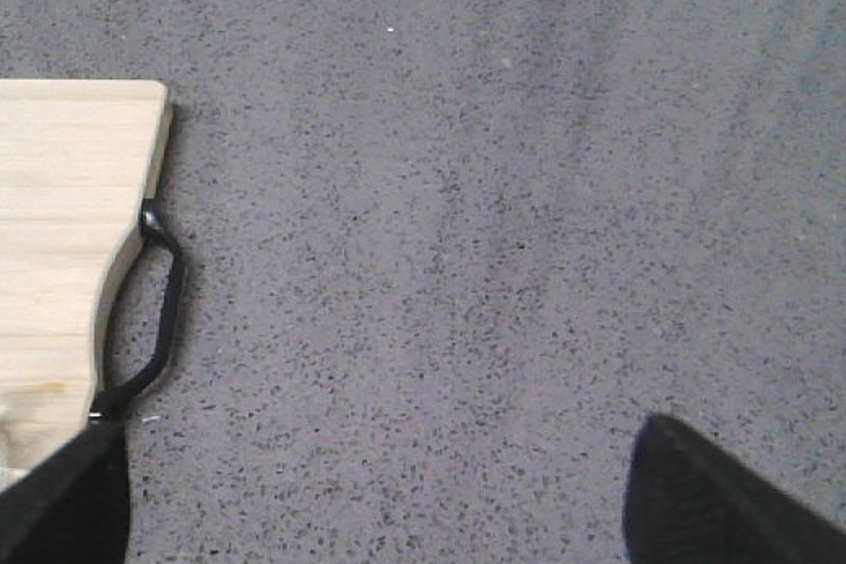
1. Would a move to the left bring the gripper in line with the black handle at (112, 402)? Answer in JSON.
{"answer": true}
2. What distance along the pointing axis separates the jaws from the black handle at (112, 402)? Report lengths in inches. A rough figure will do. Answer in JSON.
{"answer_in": 6}
